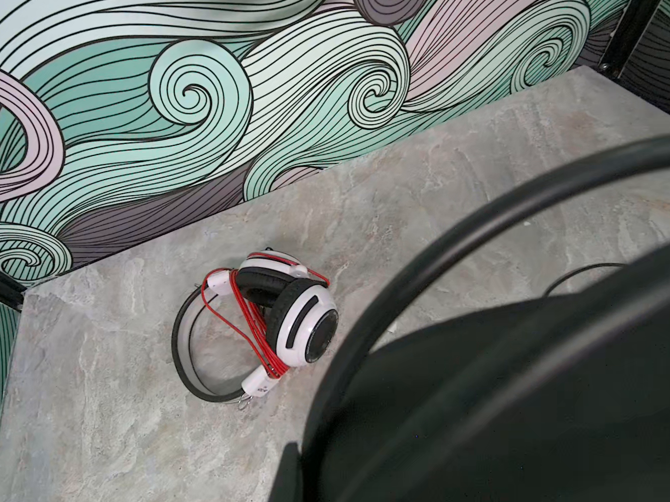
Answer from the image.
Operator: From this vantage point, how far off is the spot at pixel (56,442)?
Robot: The spot at pixel (56,442) sits about 41.0 cm away.
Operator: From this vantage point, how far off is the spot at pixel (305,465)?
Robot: The spot at pixel (305,465) sits about 8.0 cm away.
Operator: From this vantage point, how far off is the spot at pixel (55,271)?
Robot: The spot at pixel (55,271) sits about 59.0 cm away.
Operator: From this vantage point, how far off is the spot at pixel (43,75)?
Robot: The spot at pixel (43,75) sits about 40.0 cm away.
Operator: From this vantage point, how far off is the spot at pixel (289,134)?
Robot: The spot at pixel (289,134) sits about 58.8 cm away.
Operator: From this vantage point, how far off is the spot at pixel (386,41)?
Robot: The spot at pixel (386,41) sits about 54.6 cm away.
